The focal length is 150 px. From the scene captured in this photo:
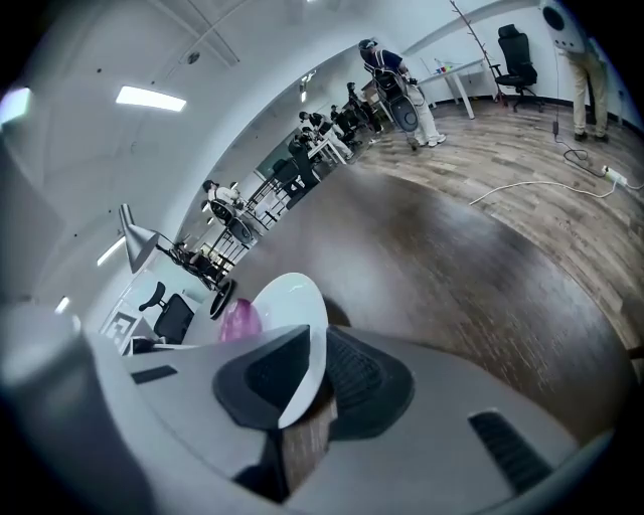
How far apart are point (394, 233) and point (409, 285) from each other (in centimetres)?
5.8

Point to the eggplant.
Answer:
(238, 320)

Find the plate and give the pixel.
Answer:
[291, 297]

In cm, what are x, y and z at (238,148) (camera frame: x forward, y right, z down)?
(337.9, -221.8, -290.1)

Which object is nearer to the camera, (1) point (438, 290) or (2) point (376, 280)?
(1) point (438, 290)

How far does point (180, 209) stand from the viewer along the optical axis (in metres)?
3.209

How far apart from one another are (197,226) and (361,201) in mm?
5566

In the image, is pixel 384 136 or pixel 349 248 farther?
pixel 384 136

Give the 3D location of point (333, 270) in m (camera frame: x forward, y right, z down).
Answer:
(0.169, 0.015, 0.018)

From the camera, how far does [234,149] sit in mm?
3354

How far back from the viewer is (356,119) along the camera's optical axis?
3501 millimetres

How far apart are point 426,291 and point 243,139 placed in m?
4.942

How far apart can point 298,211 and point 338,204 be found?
0.625ft

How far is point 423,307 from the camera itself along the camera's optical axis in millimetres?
84

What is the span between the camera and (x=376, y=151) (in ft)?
8.287

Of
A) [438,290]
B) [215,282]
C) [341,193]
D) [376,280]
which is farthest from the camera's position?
[215,282]

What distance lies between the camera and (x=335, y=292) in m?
0.146

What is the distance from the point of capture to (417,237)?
11.8cm

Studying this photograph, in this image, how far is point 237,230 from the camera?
7.337ft
